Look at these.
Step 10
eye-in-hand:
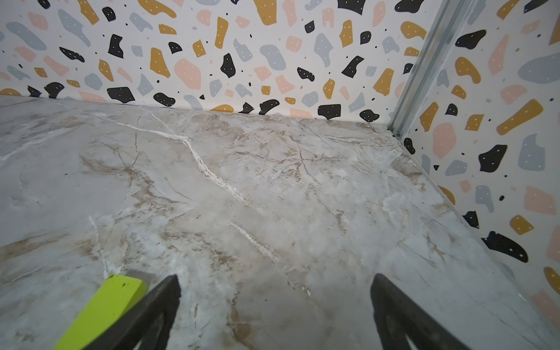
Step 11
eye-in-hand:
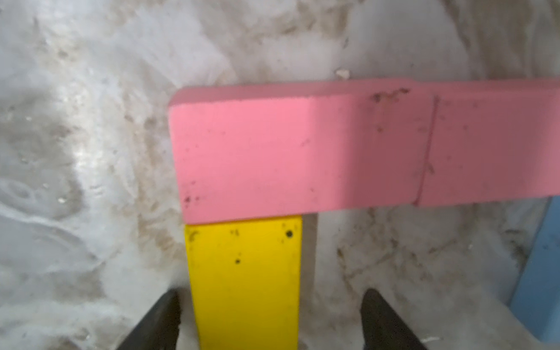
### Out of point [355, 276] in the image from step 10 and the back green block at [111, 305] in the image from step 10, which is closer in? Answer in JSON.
{"value": "back green block at [111, 305] in the image from step 10"}

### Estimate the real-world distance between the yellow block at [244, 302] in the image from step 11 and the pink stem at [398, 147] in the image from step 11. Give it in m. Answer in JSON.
{"value_m": 0.057}

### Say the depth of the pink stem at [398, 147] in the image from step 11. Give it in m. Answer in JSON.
{"value_m": 0.070}

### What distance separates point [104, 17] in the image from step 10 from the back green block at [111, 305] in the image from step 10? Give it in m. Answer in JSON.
{"value_m": 0.461}

